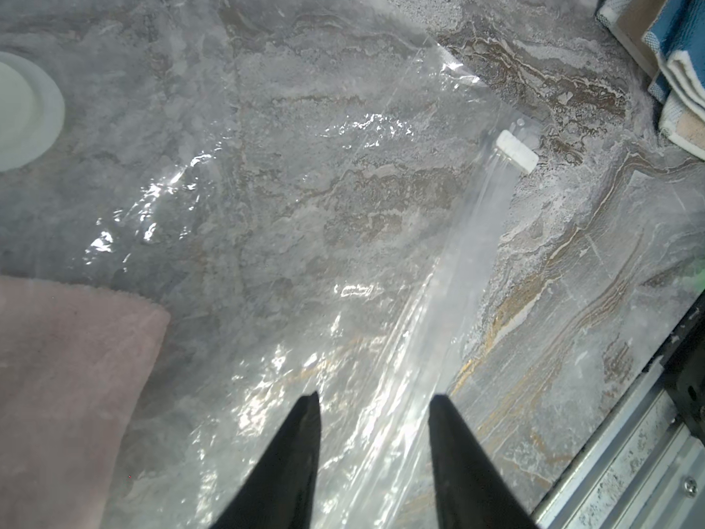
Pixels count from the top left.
### With respect to the gripper, is the soft pink cloth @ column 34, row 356 located on the left or on the right? Reply in plain English.
Confirmed: left.

### How far ahead of the fingertips is the soft pink cloth, measured along the gripper's pointing direction, in inches? Reply in plain English.
About 1.8 inches, forward only.

